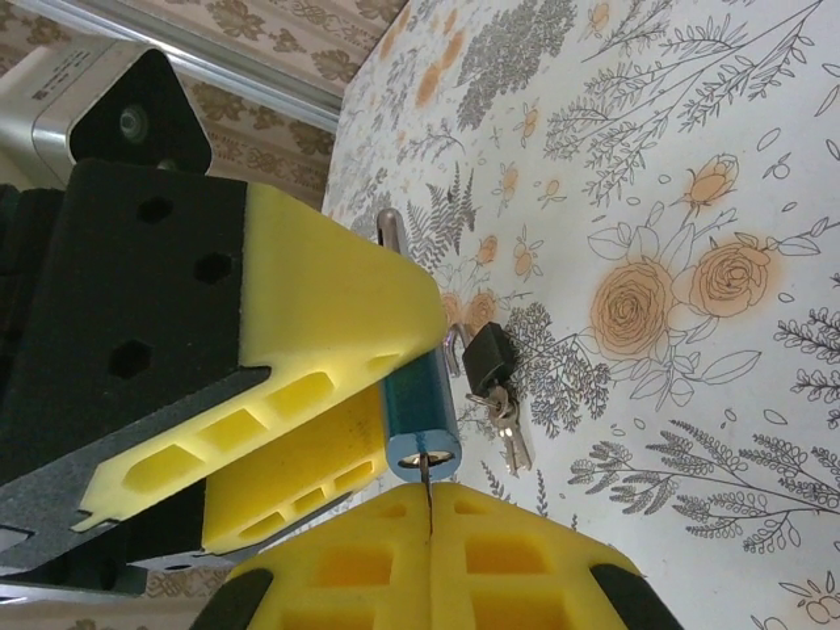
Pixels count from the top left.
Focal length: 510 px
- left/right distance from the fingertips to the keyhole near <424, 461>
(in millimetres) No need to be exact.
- left by 1 millimetre
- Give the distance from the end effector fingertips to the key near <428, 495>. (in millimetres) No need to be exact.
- 12 millimetres
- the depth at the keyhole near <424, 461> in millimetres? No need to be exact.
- 99 millimetres
